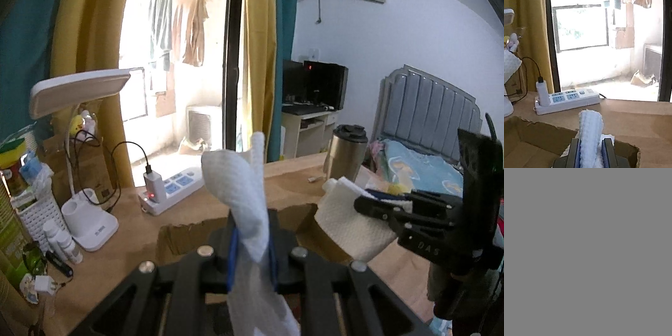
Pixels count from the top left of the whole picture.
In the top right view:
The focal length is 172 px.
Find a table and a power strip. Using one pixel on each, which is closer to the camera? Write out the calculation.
Table: pixel (662, 122), depth ~ 39.7 cm
Power strip: pixel (568, 101), depth ~ 47.9 cm
Depths: 39.7 < 47.9
Closer: table
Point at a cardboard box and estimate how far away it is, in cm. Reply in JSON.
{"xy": [526, 141], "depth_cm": 35.2}
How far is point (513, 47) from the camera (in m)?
0.51
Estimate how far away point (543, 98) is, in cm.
45.0
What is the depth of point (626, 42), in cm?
236.3
